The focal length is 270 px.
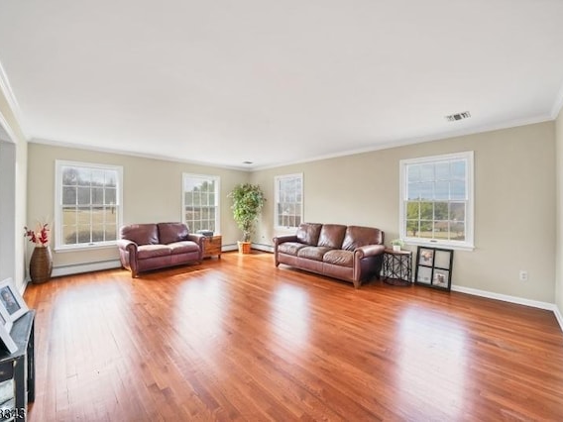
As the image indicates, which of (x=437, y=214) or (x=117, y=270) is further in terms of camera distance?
(x=117, y=270)

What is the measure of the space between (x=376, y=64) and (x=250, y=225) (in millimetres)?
5934

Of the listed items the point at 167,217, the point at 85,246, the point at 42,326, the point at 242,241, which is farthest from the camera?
the point at 242,241

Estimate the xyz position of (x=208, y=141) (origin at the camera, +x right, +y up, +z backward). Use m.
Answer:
(-1.29, 1.24, -4.77)

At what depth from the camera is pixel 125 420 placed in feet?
5.42

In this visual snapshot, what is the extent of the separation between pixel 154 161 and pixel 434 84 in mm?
5668

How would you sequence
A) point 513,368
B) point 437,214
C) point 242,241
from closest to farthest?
point 513,368
point 437,214
point 242,241

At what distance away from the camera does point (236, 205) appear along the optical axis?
724cm

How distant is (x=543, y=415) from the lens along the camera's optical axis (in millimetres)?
1622

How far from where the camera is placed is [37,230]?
15.7 feet

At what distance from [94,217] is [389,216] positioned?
5763 millimetres

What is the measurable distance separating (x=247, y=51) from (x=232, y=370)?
8.23 feet

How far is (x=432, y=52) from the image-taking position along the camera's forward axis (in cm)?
200

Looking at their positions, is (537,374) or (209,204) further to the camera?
(209,204)

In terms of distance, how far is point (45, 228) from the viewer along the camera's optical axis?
4.73 m

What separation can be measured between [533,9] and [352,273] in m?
3.57

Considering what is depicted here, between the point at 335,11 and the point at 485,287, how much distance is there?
416 centimetres

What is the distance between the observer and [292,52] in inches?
80.3

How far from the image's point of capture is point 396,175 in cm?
475

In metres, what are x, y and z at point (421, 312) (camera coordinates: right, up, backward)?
(1.76, -1.27, -3.26)

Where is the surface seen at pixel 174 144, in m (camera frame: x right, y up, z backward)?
(-1.97, 1.24, -5.00)

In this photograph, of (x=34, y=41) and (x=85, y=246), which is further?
(x=85, y=246)

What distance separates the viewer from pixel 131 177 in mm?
5813
